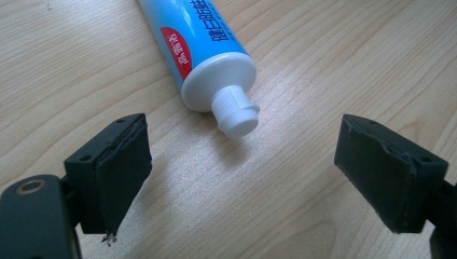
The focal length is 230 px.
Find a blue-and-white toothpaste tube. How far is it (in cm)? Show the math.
Position in the image: (211, 65)
Edge pixels: (174, 75), (240, 45)
Size in pixels = sqrt((240 - 174)^2 + (75 - 45)^2) = 72 px
True size: about 3.3 cm
Distance = focal length * true size / size in pixels = 230 * 3.3 / 72 = 10.5 cm
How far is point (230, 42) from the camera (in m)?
0.103
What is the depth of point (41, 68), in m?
0.134
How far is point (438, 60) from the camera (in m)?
0.156
